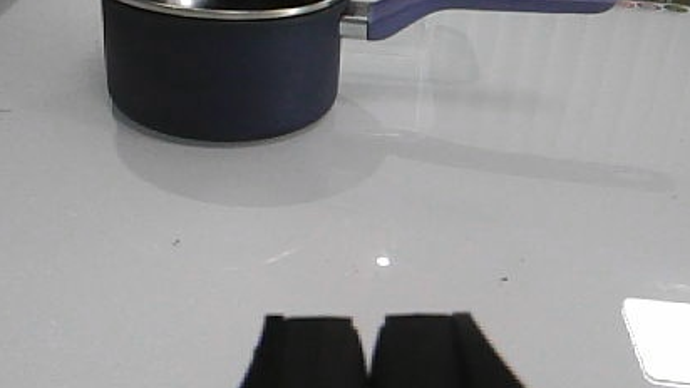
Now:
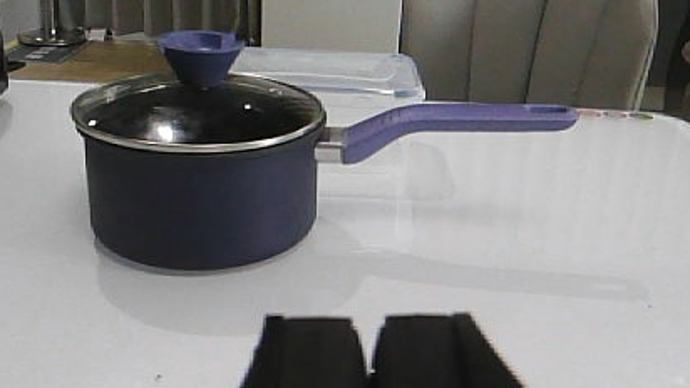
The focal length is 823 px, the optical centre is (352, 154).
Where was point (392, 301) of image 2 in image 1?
[411, 182]
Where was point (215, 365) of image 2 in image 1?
[232, 233]
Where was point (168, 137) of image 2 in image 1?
[188, 2]
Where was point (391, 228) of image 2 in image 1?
[412, 109]
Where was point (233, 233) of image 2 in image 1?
[252, 105]
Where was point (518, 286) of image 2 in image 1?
[539, 172]
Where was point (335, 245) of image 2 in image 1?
[355, 123]
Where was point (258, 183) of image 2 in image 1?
[279, 55]
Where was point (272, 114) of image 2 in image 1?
out of view
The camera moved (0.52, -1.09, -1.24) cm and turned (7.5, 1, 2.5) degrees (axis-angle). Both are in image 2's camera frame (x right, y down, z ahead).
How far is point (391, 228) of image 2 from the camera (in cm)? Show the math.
Match in image 1: (412, 109)
Lens distortion: small
Without the rotation = (412, 109) rotated by (-7.5, -1, -2.5) degrees = (398, 215)
Shift in y = 215 − 228 = -13 px
Pixels from centre = 215 − 154 = 61 px
Depth = (focal length × move down − pixels from centre × move ahead) / shift = (823 × (-1.09) − 61 × (-1.24)) / (-13) = (-897.07 − (-75.64)) / (-13) = -821.43 / (-13) = 63.2 cm
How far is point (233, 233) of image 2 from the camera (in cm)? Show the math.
Match in image 1: (252, 105)
Lens distortion: small
Without the rotation = (252, 105) rotated by (-7.5, -1, -2.5) degrees = (238, 218)
Shift in y = 218 − 233 = -15 px
Pixels from centre = 218 − 154 = 64 px
Depth = (focal length × move down − pixels from centre × move ahead) / shift = (823 × (-1.09) − 64 × (-1.24)) / (-15) = (-897.07 − (-79.36)) / (-15) = -817.71 / (-15) = 54.5 cm
